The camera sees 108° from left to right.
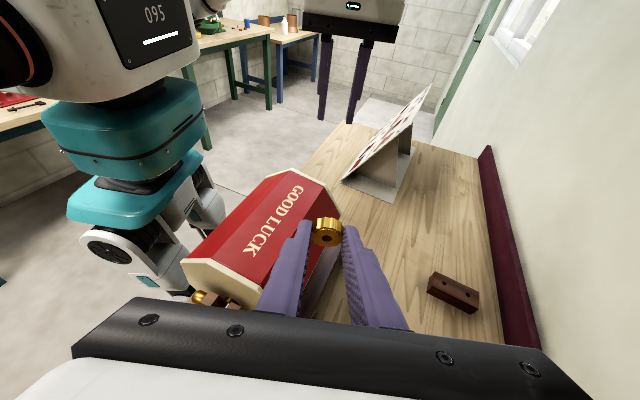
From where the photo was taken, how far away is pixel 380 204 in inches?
29.69

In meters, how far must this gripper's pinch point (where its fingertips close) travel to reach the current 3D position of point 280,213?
0.157

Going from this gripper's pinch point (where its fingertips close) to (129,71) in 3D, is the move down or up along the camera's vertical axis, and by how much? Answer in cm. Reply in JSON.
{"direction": "up", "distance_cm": 22.9}

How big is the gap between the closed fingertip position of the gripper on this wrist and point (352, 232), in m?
0.029

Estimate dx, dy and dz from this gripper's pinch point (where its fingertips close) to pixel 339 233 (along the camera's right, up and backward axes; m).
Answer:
(0.010, 0.003, 0.009)

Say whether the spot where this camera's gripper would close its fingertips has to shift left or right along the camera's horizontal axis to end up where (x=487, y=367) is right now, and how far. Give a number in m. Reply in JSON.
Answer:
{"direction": "right", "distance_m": 0.040}

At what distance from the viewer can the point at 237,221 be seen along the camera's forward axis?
13.27 inches

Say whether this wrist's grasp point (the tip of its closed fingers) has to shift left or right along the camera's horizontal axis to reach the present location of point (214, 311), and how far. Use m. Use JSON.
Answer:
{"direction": "left", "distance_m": 0.038}

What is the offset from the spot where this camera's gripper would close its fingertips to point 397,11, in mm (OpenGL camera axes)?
(92, 271, -91)

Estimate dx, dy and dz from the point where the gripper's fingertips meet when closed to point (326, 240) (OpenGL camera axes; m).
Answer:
(0.000, -0.004, 0.001)

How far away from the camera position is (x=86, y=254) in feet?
4.447

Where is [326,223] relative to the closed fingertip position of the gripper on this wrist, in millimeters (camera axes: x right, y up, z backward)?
(-1, 12, 11)

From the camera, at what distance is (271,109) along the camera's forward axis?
2.958 m

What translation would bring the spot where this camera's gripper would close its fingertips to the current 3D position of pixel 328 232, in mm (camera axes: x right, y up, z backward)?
(1, 4, 10)

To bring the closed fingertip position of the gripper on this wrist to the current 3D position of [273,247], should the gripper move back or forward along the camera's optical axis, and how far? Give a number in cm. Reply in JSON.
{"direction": "forward", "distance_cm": 10.3}

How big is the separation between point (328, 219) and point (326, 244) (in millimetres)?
25

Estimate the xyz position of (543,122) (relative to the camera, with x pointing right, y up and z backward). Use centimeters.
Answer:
(65.7, 22.8, -68.7)

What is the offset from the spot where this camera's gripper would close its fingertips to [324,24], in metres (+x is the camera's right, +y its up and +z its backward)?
(0.000, 0.267, -0.107)

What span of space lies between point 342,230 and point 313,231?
0.025 metres

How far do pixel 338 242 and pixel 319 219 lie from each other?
2.6 cm
